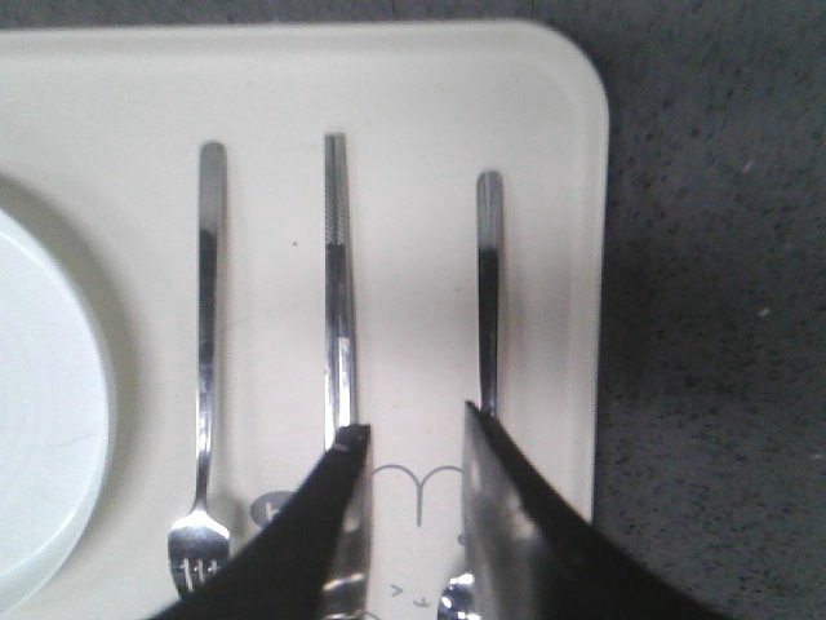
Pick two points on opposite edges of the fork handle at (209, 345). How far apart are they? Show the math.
Real size ≈ 13.0 cm
Endpoints: (208, 481), (213, 142)
Apparent size = √((213 − 208)² + (481 − 142)²) = 339 px
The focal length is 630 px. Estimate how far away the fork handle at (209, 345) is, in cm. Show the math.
Distance from the camera = focal length × real size / apparent size = 630 × 13.0 / 339 = 24.2 cm
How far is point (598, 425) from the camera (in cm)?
23.8
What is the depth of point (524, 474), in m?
0.091
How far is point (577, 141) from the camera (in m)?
0.231
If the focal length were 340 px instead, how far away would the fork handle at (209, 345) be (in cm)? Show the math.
Distance from the camera = focal length × real size / apparent size = 340 × 13.0 / 339 = 13.0 cm
